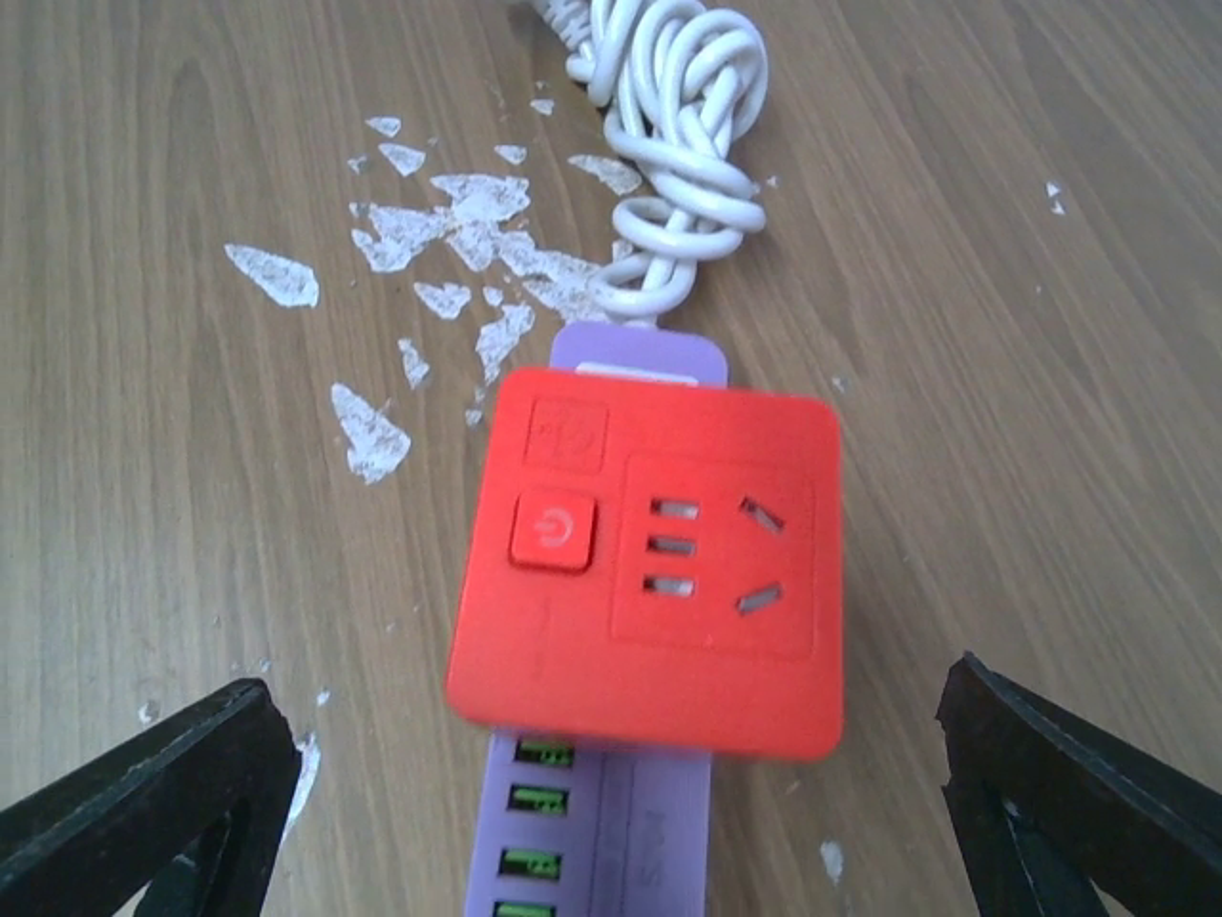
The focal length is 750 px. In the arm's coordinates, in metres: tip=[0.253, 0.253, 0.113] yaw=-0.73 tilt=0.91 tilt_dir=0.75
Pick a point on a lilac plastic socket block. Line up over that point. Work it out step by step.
Lilac plastic socket block: at (592, 830)
Where the gripper would land: (607, 728)
Gap right in the image: about 0.003 m
Gap up in the image: about -0.014 m
Image right, in the arm's axes = (cos(yaw), sin(yaw)) = (cos(-0.73), sin(-0.73)) = (0.745, -0.667)
Image up, in the arm's axes = (-sin(yaw), cos(yaw)) = (0.667, 0.745)
Move = gap right * image right + gap up * image up = 0.003 * (0.745, -0.667) + (-0.014) * (0.667, 0.745) = (-0.007, -0.012) m
New position = tip + move = (0.253, 0.253) + (-0.007, -0.012) = (0.246, 0.241) m
Length of the move = sqrt((-0.007)^2 + (-0.012)^2) = 0.014 m
Lined up already (within 0.02 m)? 0.014 < 0.02, so yes
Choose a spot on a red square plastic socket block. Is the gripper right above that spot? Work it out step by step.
Red square plastic socket block: at (652, 591)
Where the gripper would land: (607, 728)
Gap right in the image: about 0.007 m
Gap up in the image: about 0.021 m
Image right, in the arm's axes = (cos(yaw), sin(yaw)) = (cos(-0.73), sin(-0.73)) = (0.745, -0.667)
Image up, in the arm's axes = (-sin(yaw), cos(yaw)) = (0.667, 0.745)
Move = gap right * image right + gap up * image up = 0.007 * (0.745, -0.667) + 0.021 * (0.667, 0.745) = (0.019, 0.011) m
New position = tip + move = (0.253, 0.253) + (0.019, 0.011) = (0.272, 0.264) m
Length of the move = sqrt(0.019^2 + 0.011^2) = 0.022 m
Lined up (within 0.02 m)? 0.022 >= 0.02, so no
